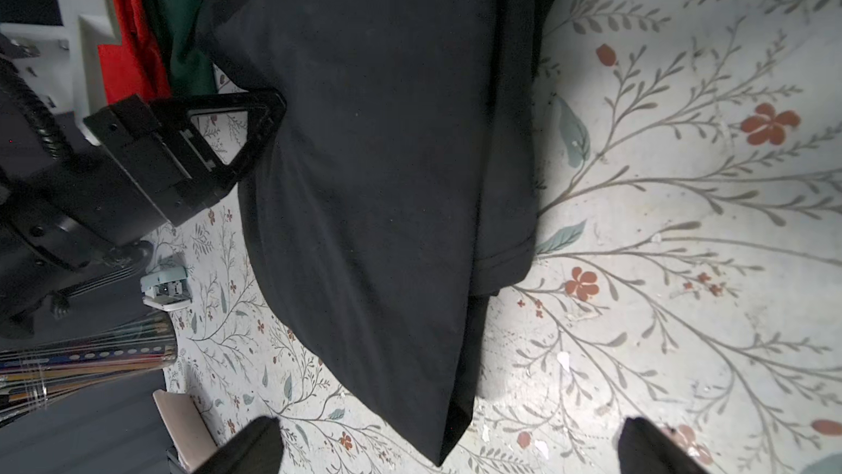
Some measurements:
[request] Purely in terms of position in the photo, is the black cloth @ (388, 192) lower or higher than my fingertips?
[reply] higher
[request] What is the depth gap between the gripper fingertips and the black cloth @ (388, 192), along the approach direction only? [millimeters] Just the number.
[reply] 137
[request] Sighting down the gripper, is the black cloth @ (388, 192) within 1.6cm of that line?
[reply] no
